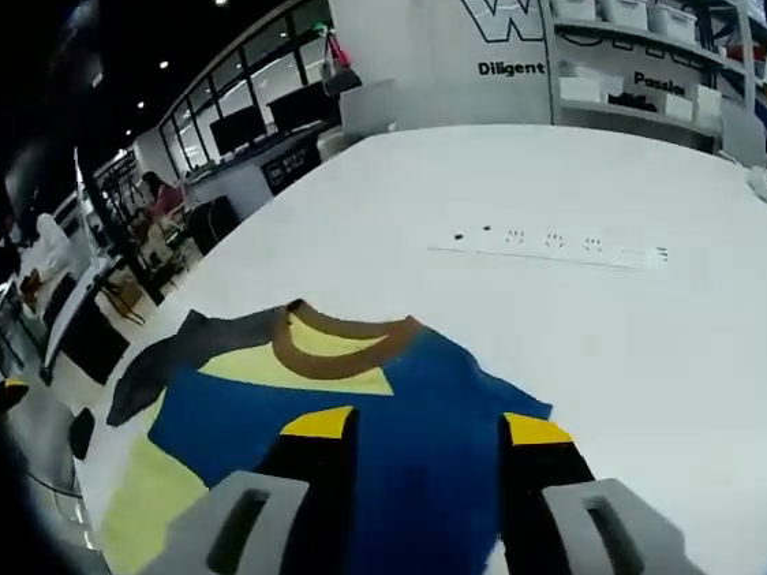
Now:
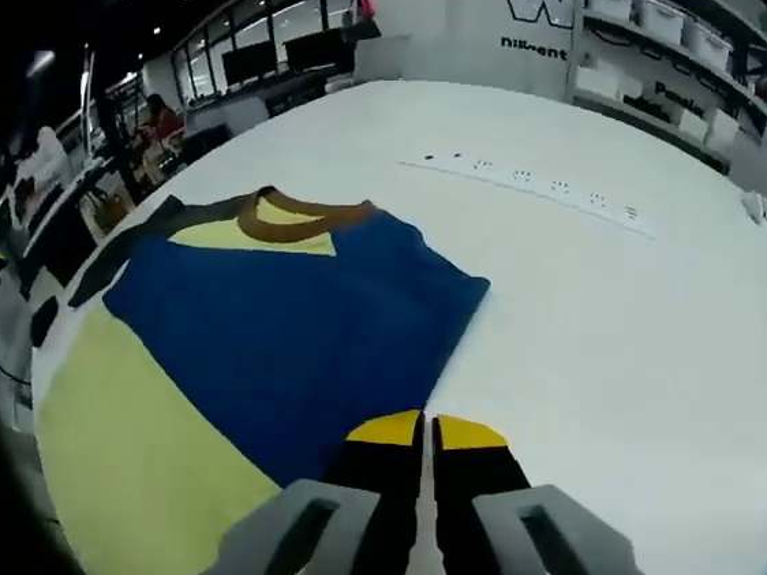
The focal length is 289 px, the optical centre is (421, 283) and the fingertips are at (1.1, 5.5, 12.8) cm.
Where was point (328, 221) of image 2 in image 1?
[375, 351]
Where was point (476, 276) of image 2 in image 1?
[542, 402]
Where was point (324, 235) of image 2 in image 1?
[374, 370]
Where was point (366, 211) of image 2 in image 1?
[412, 332]
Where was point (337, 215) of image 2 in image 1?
[383, 340]
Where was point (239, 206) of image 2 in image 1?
[270, 326]
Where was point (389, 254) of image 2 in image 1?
[447, 388]
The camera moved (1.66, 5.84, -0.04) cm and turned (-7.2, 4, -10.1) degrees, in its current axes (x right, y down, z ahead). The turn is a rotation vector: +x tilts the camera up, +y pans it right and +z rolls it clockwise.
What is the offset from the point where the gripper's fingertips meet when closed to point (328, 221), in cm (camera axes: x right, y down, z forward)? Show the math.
In image 1: (375, 351)
Lens distortion: small
Corrected for the turn = (375, 351) rotated by (7.2, -4, 10.1) degrees = (347, 304)
Disparity in y = 304 − 221 = 83 px
Pixels from centre = 304 − 283 = 21 px
Depth = (focal length × move down − pixels from centre × move ahead) / disparity = (289 × 5.84 − 21 × (-0.04)) / 83 = (1687.76 − (-0.84)) / 83 = 1688.6 / 83 = 20.3 cm
Right of the camera ≈ -6.9 cm
Down from the camera ≈ -4.6 cm
Offset = (right, down, depth) − fingertips = (-6.9, -4.6, 20.3) − (1.1, 5.5, 12.8) = (-8.0, -10.1, 7.5) cm
Would closing now pinch that exact spot? no
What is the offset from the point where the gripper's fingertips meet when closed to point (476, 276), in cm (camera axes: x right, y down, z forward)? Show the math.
In image 1: (542, 402)
Lens distortion: too large to triangulate
Estimated depth ≈ 16.9 cm
Right of the camera = (x − centre x) × depth / focal length = (476 − 421) × 16.9 / 289 = 3.2 cm
Down from the camera = (y − centre y) × depth / focal length = (276 − 283) × 16.9 / 289 = -0.4 cm
Offset = (right, down, depth) − fingertips = (3.2, -0.4, 16.9) − (1.1, 5.5, 12.8) = (2.1, -5.9, 4.1) cm
Would closing now pinch that exact spot? no
